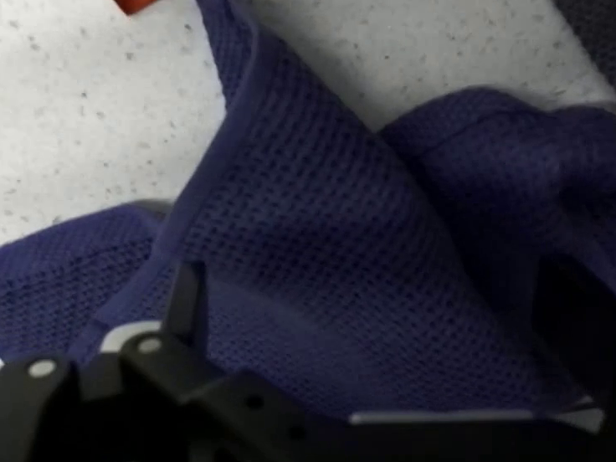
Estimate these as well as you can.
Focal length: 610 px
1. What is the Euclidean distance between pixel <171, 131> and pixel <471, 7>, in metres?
About 0.104 metres apart.
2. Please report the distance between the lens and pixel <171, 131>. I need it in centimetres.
It's roughly 20.6 centimetres from the lens.
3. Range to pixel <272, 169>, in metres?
I'd say 0.163 metres.
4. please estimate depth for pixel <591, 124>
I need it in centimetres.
The camera is 19.0 centimetres from pixel <591, 124>.
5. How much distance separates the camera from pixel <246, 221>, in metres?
Looks like 0.172 metres.
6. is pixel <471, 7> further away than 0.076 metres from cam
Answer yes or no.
Yes
